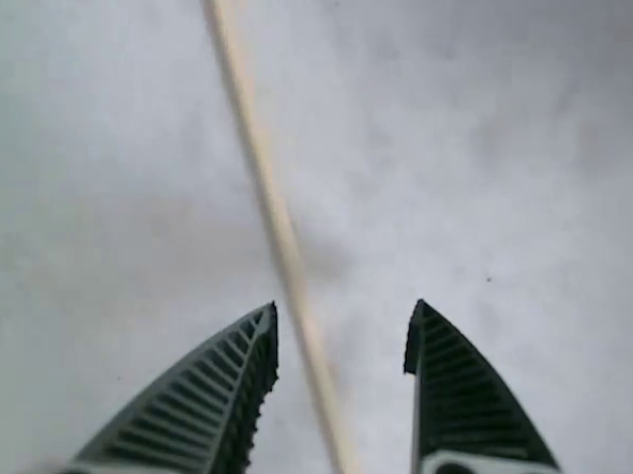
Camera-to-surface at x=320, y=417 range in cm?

19.4 cm

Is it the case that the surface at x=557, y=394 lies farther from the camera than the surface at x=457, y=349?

yes

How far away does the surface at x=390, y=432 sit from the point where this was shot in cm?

19.8 cm

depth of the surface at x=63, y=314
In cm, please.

17.3 cm

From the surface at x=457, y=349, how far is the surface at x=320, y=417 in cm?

10.2 cm

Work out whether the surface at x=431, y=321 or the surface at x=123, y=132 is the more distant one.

the surface at x=123, y=132

